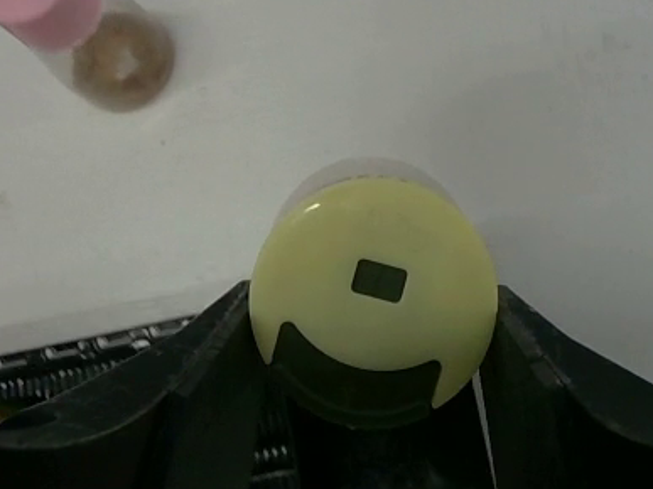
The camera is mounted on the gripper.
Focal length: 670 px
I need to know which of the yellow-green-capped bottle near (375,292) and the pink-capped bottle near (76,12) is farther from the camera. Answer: the pink-capped bottle
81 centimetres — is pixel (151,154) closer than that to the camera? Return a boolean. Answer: True
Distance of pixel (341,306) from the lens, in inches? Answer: Its depth is about 4.9 inches.
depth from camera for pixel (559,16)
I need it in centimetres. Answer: Maybe 37.0 centimetres.
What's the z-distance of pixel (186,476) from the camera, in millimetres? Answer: That's 85 millimetres.
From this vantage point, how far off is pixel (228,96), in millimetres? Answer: Close to 393 millimetres.
